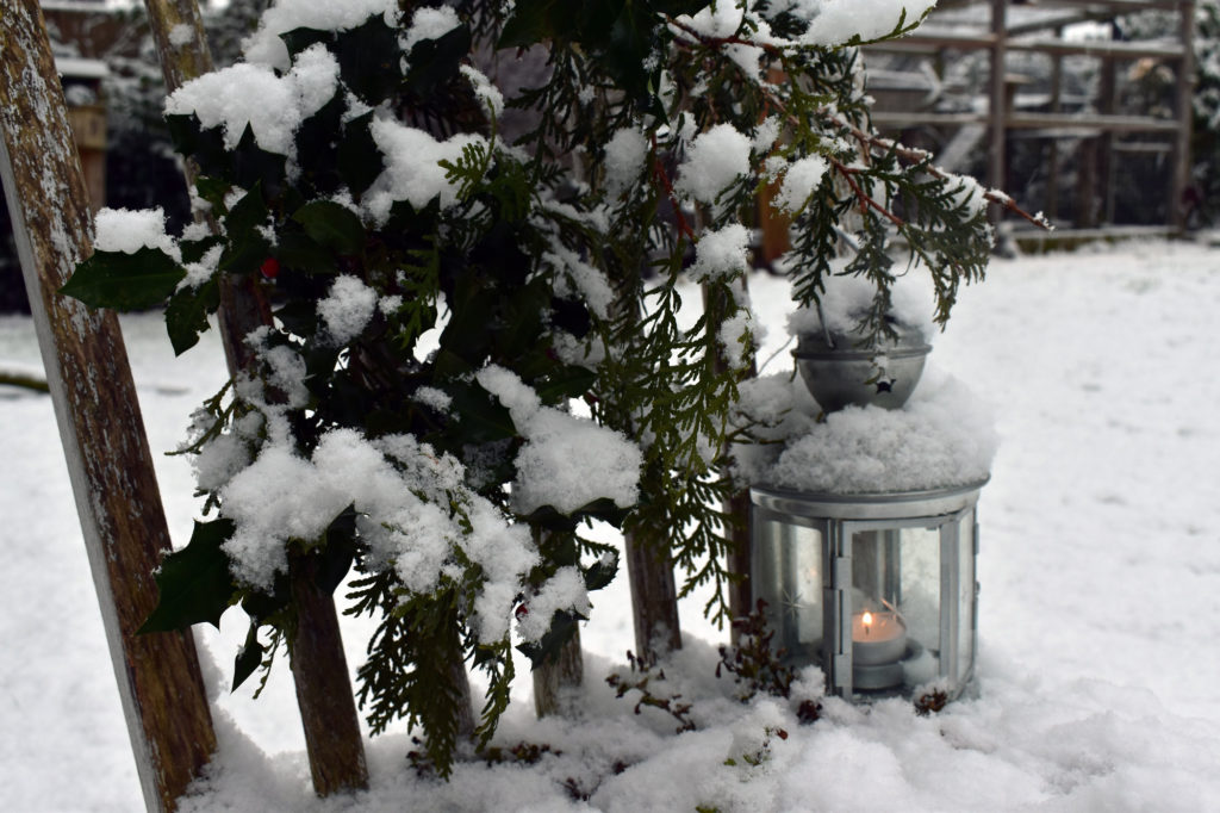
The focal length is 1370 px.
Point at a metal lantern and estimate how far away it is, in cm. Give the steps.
Location: (870, 585)
Opposite edges: (753, 531), (975, 633)
Size in pixels = √((975 - 753)² + (633 - 531)²) = 244 px
Physical size ≈ 15.6 cm
Depth = focal length · physical size / size in pixels = 1370 · 15.6 / 244 = 87.6 cm
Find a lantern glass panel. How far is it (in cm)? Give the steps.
Location: (965, 596)
Opposite edges: (964, 680), (966, 511)
Size in pixels = √((966 - 964)² + (680 - 511)²) = 169 px
Physical size ≈ 10.8 cm
Depth = focal length · physical size / size in pixels = 1370 · 10.8 / 169 = 87.6 cm
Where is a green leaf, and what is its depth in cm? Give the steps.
Location: (124, 280)
Opposite edges: (60, 289), (186, 272)
Size in pixels = √((186 - 60)² + (289 - 272)²) = 127 px
Physical size ≈ 5.9 cm
Depth = focal length · physical size / size in pixels = 1370 · 5.9 / 127 = 63.6 cm
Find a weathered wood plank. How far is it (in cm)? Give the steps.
Location: (653, 595)
Opposite edges: (640, 535), (660, 652)
Size in pixels = √((660 - 640)² + (652 - 535)²) = 119 px
Physical size ≈ 8.0 cm
Depth = focal length · physical size / size in pixels = 1370 · 8.0 / 119 = 92.1 cm
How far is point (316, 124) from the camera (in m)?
0.674
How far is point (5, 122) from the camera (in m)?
0.691
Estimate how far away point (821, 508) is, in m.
0.834
